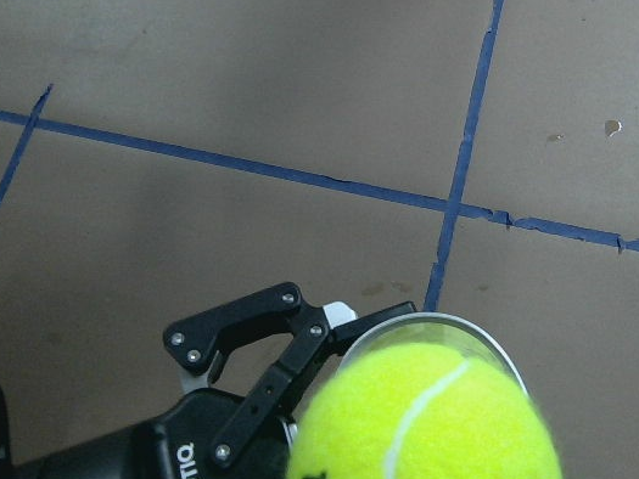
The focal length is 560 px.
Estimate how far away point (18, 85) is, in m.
0.540
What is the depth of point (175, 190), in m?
0.486
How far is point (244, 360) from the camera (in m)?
0.436
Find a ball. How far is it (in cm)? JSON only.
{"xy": [425, 441], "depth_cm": 12.8}
